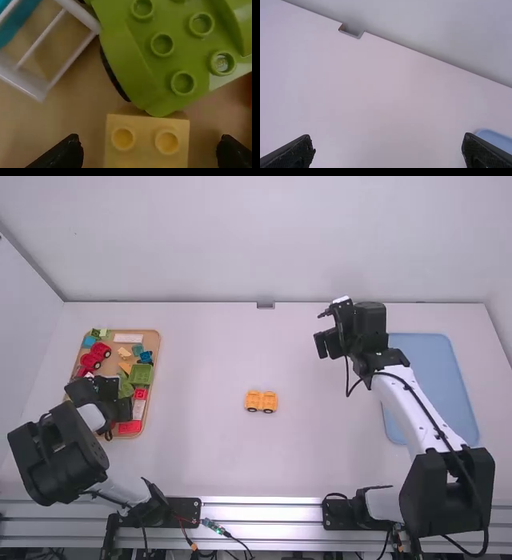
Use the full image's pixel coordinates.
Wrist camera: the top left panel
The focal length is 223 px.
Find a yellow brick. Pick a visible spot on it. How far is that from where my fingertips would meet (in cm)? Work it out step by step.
Where the fingertips would meet: at (148, 147), depth ≈ 9.5 cm
Yellow brick: at (146, 155), depth ≈ 8.7 cm
Forward = object depth - fingertip depth = 8.7 - 9.5 = -0.8 cm
Right of the fingertips ≈ -0.1 cm
Down from the fingertips ≈ 0.0 cm
Distance = √(forward² + right² + down²) = √((-0.8)² + (-0.1)² + 0.0²) = 0.8 cm
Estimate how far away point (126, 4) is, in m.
0.090
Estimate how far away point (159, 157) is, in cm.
8.6
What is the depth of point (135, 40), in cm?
8.9
